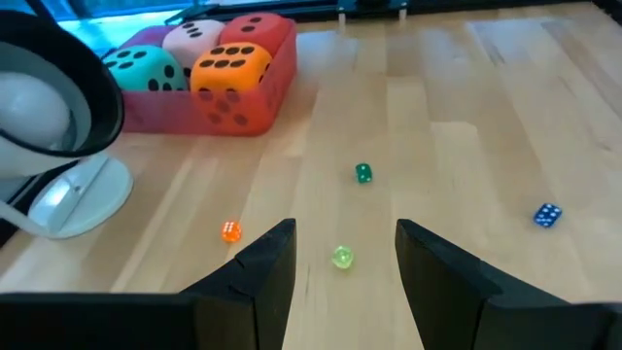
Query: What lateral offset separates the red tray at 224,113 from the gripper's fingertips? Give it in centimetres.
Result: Left 11.7 cm.
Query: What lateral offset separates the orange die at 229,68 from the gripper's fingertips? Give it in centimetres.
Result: Left 10.4 cm.
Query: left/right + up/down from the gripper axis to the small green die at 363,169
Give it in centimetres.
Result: Right 3.9 cm, down 4.4 cm.
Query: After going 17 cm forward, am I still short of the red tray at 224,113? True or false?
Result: True.
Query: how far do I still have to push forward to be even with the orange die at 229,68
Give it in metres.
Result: 0.270 m.
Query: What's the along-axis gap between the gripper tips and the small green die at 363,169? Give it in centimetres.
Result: 20.2 cm.
